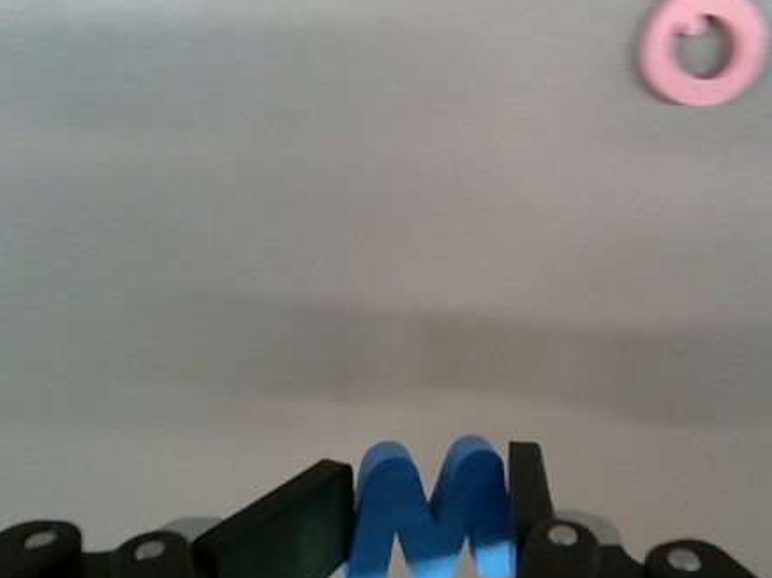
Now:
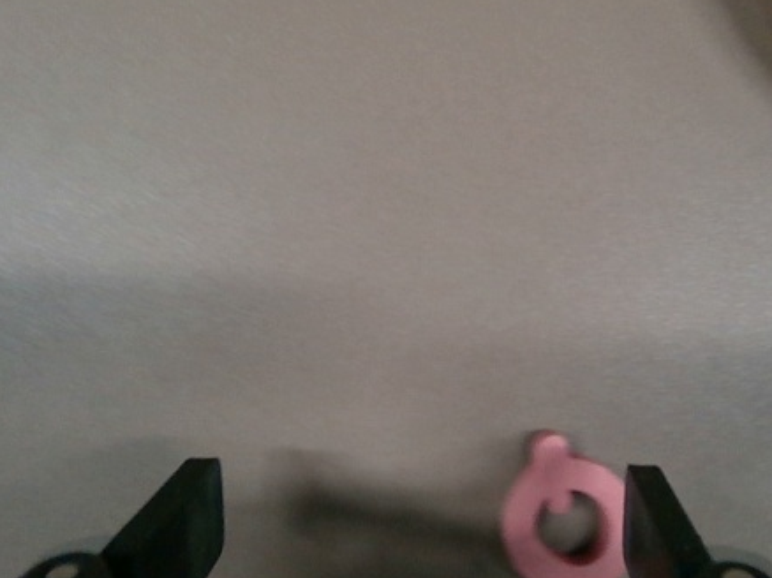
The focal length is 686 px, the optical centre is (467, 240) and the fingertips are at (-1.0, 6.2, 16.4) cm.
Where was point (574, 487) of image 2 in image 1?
[707, 12]
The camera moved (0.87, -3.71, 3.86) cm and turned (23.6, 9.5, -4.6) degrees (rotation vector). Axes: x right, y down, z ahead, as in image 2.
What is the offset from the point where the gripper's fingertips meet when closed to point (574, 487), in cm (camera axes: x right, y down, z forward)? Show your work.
In image 1: (707, 12)
Lens distortion: small
Corrected for the turn = (707, 12) rotated by (-23.6, -9.5, 4.6) degrees = (582, 320)
Parallax in y = 320 − 487 = -167 px
Pixels from centre = 320 − 240 = 80 px
Depth = (focal length × move down − pixels from centre × move ahead) / parallax = (686 × (-3.71) − 80 × 3.86) / (-167) = (-2545.06 − 308.8) / (-167) = -2853.86 / (-167) = 17.1 cm
Right of the camera = (x − centre x) × depth / focal length = (574 − 467) × 17.1 / 686 = 2.7 cm
Down from the camera = (y − centre y) × depth / focal length = (487 − 240) × 17.1 / 686 = 6.2 cm
Offset = (right, down, depth) − fingertips = (2.7, 6.2, 17.1) − (-1.0, 6.2, 16.4) = (3.7, 0.0, 0.7) cm
Between the fingers? maybe
